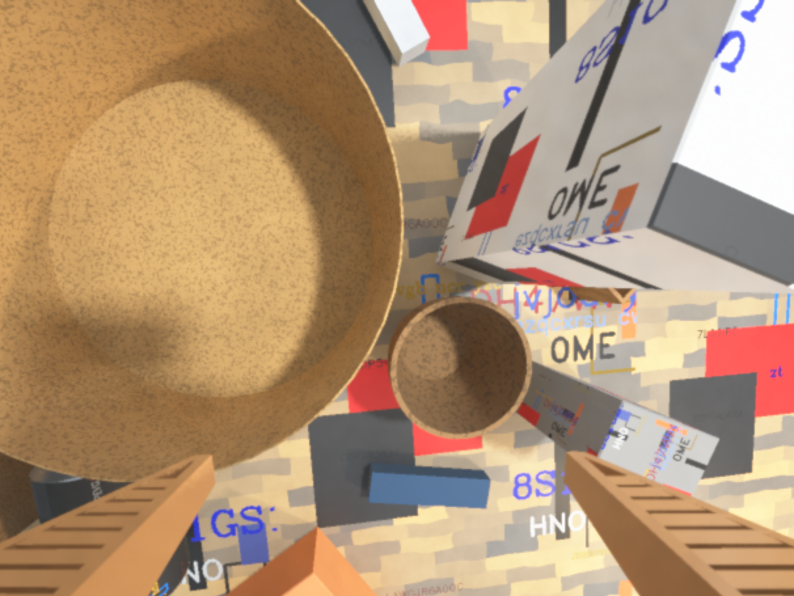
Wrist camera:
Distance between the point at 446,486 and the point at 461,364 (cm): 10.1
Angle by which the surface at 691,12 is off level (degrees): 90
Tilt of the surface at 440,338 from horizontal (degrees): 0
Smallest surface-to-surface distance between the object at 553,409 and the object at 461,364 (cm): 2.5
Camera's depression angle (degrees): 81
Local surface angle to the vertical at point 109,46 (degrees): 3
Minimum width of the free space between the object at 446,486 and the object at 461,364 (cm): 6.5
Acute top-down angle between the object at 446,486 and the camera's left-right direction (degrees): 7
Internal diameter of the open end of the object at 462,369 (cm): 8.4
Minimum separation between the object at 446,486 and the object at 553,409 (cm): 6.4
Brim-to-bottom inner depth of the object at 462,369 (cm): 6.9
